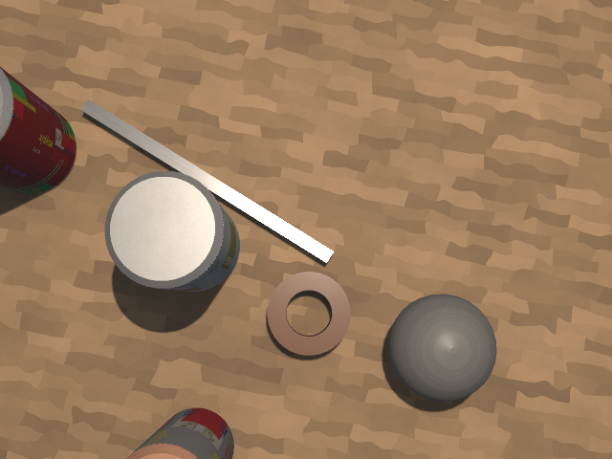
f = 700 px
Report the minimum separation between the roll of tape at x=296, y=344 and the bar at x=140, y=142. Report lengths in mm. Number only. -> 9
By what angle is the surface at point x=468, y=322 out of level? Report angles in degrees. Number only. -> 36
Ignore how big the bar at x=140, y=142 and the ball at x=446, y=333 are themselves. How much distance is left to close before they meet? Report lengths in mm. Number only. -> 62
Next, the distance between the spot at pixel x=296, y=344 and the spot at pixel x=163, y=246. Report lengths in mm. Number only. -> 140
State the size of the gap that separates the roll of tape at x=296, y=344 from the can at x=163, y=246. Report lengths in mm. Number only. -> 34
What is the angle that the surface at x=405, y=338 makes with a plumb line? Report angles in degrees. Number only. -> 37
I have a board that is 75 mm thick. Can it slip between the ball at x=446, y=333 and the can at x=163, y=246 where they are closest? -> Yes.
